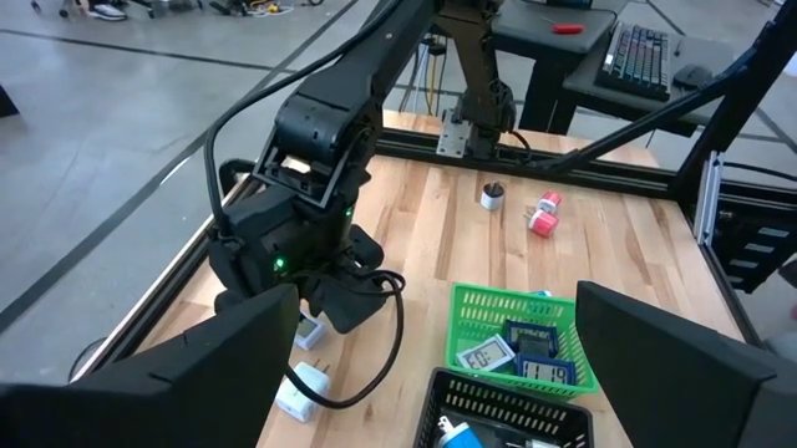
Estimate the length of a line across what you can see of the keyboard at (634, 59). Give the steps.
Actual size ≈ 14.4 cm
Opposite edges: (606, 52), (669, 68)
Apparent size = sqrt((669 - 606)^2 + (68 - 52)^2) = 65 px
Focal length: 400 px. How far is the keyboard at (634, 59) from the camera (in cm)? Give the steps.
Depth = focal length * actual size / apparent size = 400 * 14.4 / 65 = 88.6 cm
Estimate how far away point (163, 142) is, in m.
2.216
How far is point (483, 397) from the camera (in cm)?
40.1
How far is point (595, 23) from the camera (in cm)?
99.3
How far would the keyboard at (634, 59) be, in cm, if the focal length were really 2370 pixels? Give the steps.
Depth = focal length * actual size / apparent size = 2370 * 14.4 / 65 = 525.0 cm
